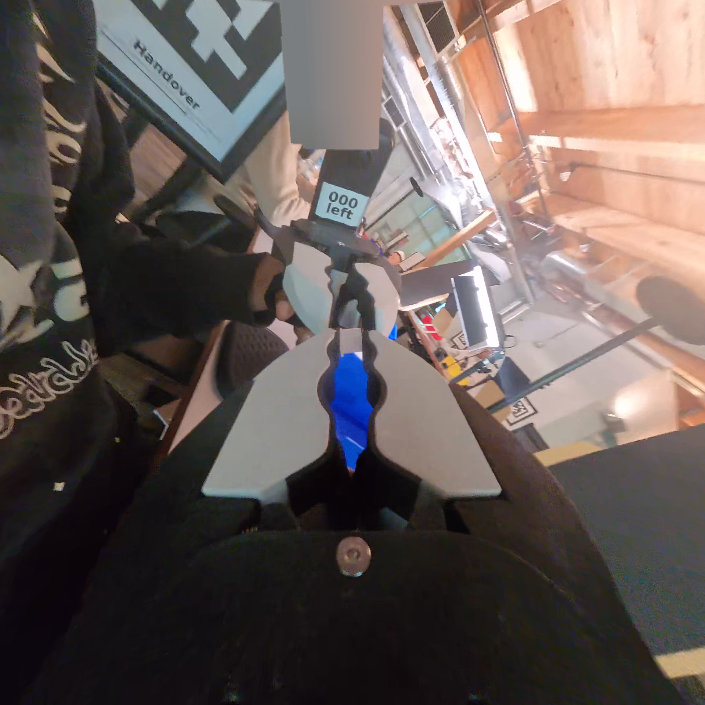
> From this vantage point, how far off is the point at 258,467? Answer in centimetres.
6.9cm, roughly.
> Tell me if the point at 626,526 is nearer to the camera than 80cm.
Yes
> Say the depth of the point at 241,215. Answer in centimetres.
Approximately 93.3cm.
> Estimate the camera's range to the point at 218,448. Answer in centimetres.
Looks like 7.3cm.
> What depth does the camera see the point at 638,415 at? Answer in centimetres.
Roughly 462.6cm from the viewpoint.
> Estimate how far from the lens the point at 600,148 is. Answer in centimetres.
Looks like 285.9cm.
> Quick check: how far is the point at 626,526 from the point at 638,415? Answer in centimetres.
Roughly 577.2cm in a straight line.
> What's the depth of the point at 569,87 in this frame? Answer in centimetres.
325.1cm, roughly.
